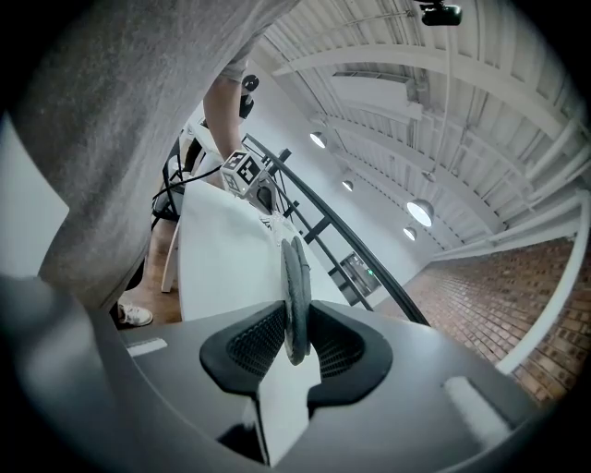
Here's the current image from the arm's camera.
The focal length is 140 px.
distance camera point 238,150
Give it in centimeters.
That's 29.4cm.
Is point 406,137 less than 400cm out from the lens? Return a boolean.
true
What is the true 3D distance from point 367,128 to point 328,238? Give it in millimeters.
Looks like 4221mm.
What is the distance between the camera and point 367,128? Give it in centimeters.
I'd say 264.0cm.
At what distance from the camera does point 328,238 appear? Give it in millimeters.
Roughly 5846mm.
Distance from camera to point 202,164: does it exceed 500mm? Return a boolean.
true
